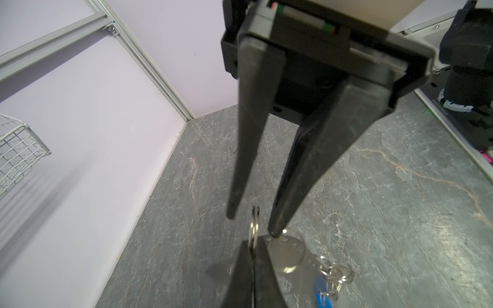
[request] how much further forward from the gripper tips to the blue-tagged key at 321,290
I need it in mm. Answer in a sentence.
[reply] The fingertips would come level with the blue-tagged key at 321,290 after a forward move of 69 mm.
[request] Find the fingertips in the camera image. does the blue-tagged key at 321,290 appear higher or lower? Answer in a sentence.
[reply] The blue-tagged key at 321,290 is lower in the camera image.
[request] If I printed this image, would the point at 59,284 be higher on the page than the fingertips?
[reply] No.
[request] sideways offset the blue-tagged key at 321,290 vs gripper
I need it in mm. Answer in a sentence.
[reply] The off-center distance of the blue-tagged key at 321,290 from the gripper centerline is 99 mm right.
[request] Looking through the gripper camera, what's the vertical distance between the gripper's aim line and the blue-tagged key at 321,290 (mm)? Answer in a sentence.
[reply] In the gripper frame, the vertical correction needed to align with the blue-tagged key at 321,290 is 176 mm down.
